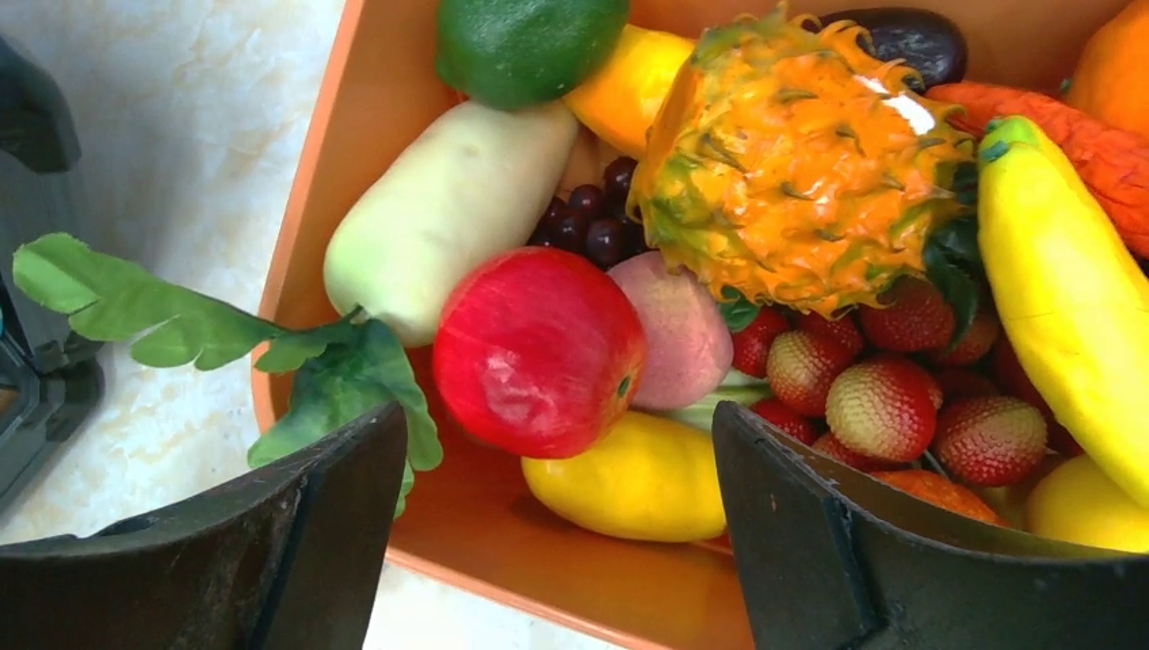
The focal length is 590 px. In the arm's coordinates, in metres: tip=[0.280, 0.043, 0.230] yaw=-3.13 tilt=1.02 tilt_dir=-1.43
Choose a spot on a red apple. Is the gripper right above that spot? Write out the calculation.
Red apple: pixel (539, 344)
Spot straight below the gripper: (590, 410)
Gap right in the picture: about -0.015 m
Gap up in the picture: about 0.021 m
Picture right, in the arm's axes = (cos(yaw), sin(yaw)) = (cos(-3.13), sin(-3.13)) = (-1.000, -0.012)
Picture up, in the arm's axes = (-sin(yaw), cos(yaw)) = (0.012, -1.000)
Move = gap right * picture right + gap up * picture up = -0.015 * (-1.000, -0.012) + 0.021 * (0.012, -1.000) = (0.015, -0.021) m
Goal = tip + move = (0.280, 0.043) + (0.015, -0.021) = (0.295, 0.022) m
Distance to move = sqrt(0.015^2 + (-0.021)^2) = 0.026 m
Lined up (within 0.02 m)? 0.026 >= 0.02, so no
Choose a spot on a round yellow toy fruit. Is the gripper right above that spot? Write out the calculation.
Round yellow toy fruit: pixel (1079, 508)
Spot straight below the gripper: (590, 410)
Gap right in the picture: about 0.157 m
Gap up in the picture: about -0.031 m
Picture right, in the arm's axes = (cos(yaw), sin(yaw)) = (cos(-3.13), sin(-3.13)) = (-1.000, -0.012)
Picture up, in the arm's axes = (-sin(yaw), cos(yaw)) = (0.012, -1.000)
Move = gap right * picture right + gap up * picture up = 0.157 * (-1.000, -0.012) + (-0.031) * (0.012, -1.000) = (-0.157, 0.029) m
Goal = tip + move = (0.280, 0.043) + (-0.157, 0.029) = (0.123, 0.072) m
Distance to move = sqrt((-0.157)^2 + 0.029^2) = 0.160 m
Lined up (within 0.02 m)? 0.160 >= 0.02, so no
